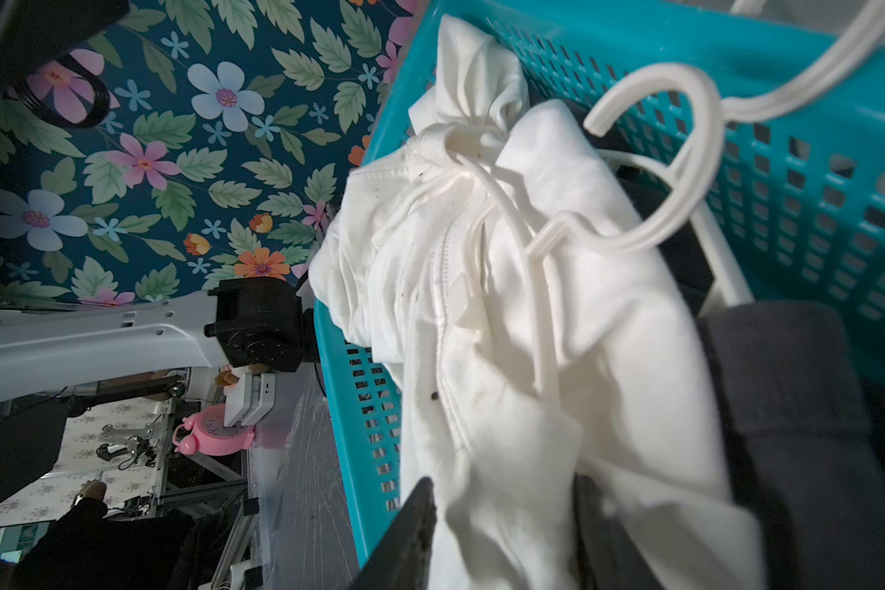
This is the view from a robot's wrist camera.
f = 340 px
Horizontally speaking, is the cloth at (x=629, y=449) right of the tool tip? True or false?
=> true
